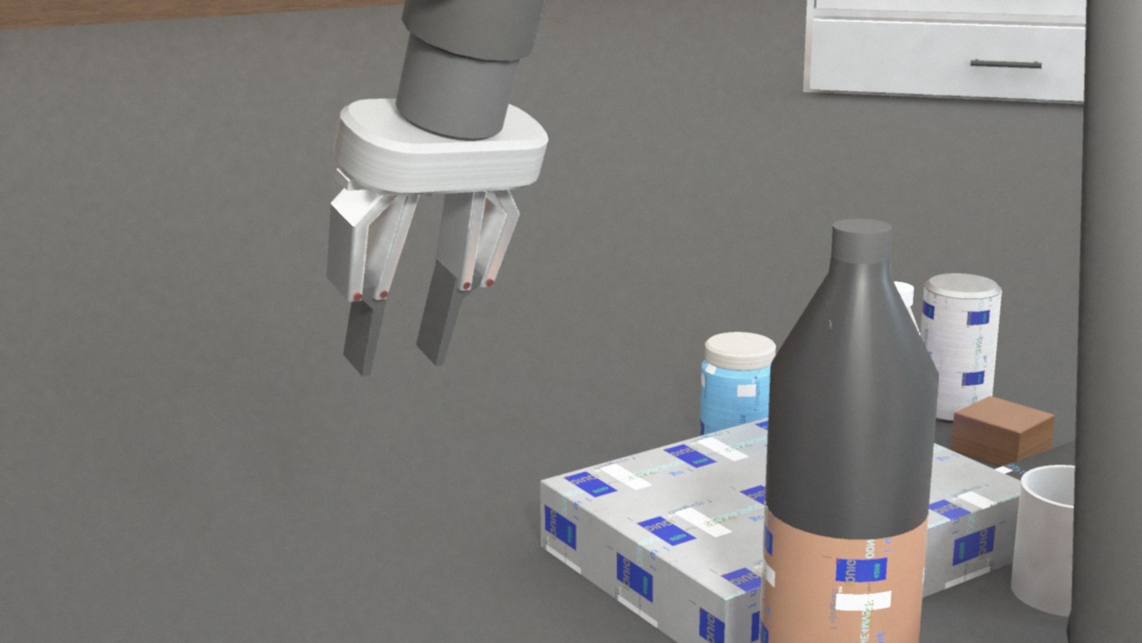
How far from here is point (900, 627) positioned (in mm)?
802

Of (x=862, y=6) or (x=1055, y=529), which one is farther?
(x=862, y=6)

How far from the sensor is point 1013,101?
285.2 centimetres

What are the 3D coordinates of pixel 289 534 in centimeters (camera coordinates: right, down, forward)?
(-21.2, 16.1, 113.0)

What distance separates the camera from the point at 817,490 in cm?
77.5

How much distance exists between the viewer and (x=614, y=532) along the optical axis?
101.8cm

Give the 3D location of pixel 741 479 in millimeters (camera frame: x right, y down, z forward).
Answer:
(124, 115, 1091)

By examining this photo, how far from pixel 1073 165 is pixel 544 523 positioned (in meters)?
1.51

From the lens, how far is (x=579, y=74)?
3179 millimetres

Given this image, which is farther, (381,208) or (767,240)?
(767,240)

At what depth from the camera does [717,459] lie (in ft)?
3.69

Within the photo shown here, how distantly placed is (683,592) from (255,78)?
2.40 meters

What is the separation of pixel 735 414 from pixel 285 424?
407mm

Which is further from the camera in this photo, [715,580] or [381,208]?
[715,580]

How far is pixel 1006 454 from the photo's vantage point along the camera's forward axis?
1235 millimetres

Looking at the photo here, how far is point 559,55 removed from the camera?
3435 mm

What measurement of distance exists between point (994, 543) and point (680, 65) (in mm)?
2340
